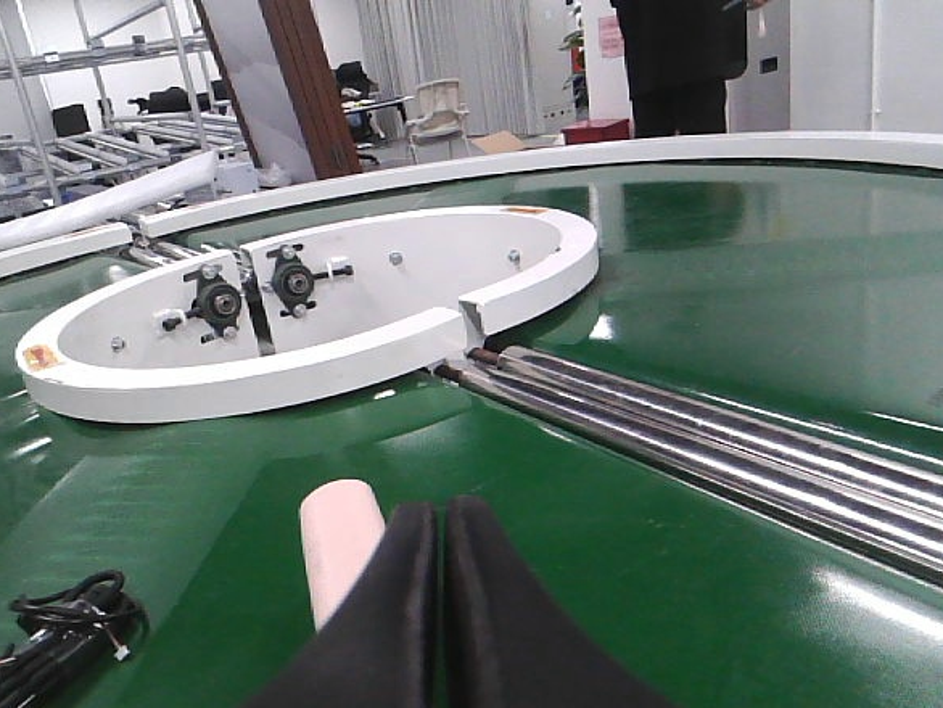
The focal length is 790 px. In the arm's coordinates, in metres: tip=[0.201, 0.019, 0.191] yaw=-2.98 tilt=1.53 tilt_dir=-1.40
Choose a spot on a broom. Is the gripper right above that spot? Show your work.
Broom: pixel (338, 539)
Spot straight below the gripper: below the picture
Offset right in the picture: about -0.057 m
Offset up in the picture: about 0.194 m
Picture right, in the arm's axes = (cos(yaw), sin(yaw)) = (cos(-2.98), sin(-2.98)) = (-0.987, -0.161)
Picture up, in the arm's axes = (-sin(yaw), cos(yaw)) = (0.161, -0.987)
Move = offset right * picture right + offset up * picture up = -0.057 * (-0.987, -0.161) + 0.194 * (0.161, -0.987) = (0.087, -0.182) m
Target = tip + move = (0.201, 0.019) + (0.087, -0.182) = (0.288, -0.163) m
Distance to move = sqrt(0.087^2 + (-0.182)^2) = 0.202 m
Lined up (within 0.02 m)? 0.202 >= 0.02, so no
